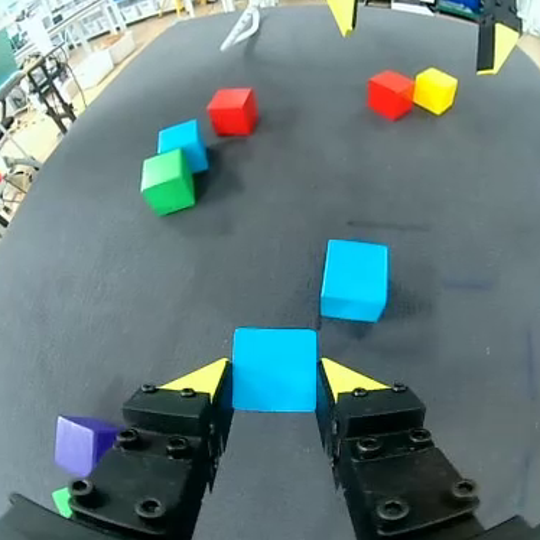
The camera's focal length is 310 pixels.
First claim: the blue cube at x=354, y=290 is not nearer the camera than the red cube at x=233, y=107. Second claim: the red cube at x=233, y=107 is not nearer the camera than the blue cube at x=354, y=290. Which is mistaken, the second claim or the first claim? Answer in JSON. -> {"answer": "the first claim"}
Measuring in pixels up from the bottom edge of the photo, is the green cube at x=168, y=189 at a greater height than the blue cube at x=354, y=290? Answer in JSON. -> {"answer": "yes"}
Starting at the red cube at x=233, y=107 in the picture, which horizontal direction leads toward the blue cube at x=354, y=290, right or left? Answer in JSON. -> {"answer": "right"}
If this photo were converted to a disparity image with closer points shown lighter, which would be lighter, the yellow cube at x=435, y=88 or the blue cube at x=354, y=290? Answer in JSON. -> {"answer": "the blue cube"}
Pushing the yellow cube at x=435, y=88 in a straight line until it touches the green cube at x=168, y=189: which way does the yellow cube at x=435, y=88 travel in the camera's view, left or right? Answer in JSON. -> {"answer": "left"}
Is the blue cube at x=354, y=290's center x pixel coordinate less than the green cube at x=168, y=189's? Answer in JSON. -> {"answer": "no"}
